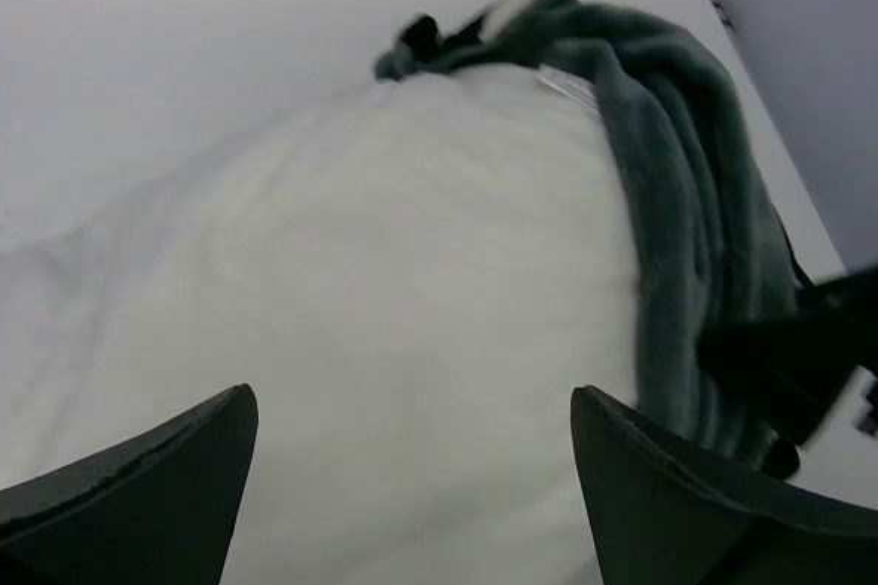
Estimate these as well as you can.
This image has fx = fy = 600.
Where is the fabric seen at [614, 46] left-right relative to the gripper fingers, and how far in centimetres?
Right by 11.7 centimeters.

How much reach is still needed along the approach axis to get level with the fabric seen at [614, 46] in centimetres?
29.3 centimeters.

